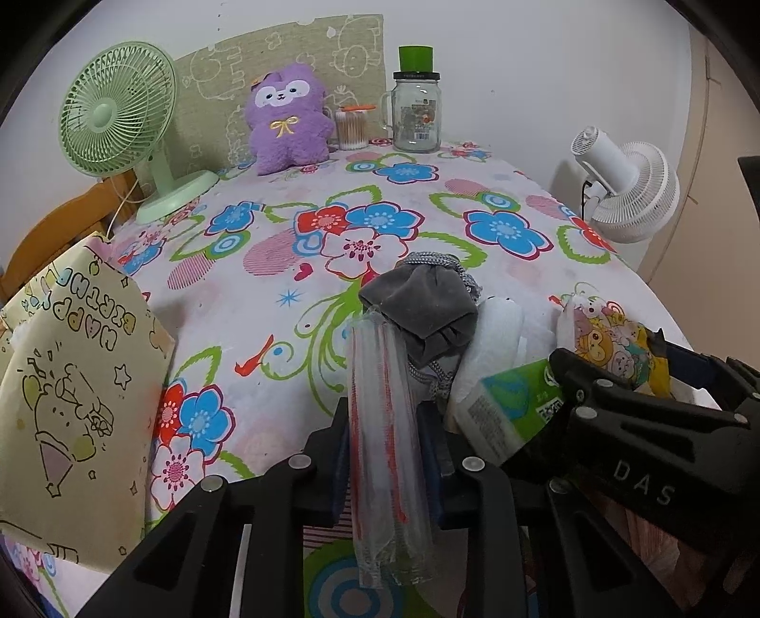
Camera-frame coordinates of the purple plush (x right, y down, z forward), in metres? (-0.146, -0.312, 0.340)
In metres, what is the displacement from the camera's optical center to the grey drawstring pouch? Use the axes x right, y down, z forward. (0.018, -0.012, 0.127)
